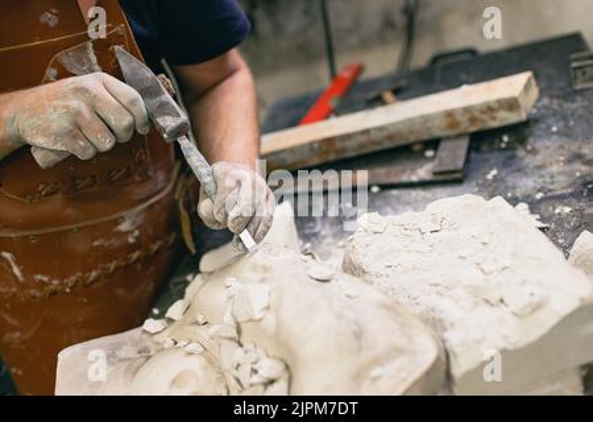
- viewer distance to the wooden plank: 1.5 meters
- sensor-to-red tool distance: 1.8 meters
- distance to the spot at pixel [530, 20] minus distance to the spot at pixel [505, 96]: 0.8 meters
- camera depth of the hammer head: 1.2 meters
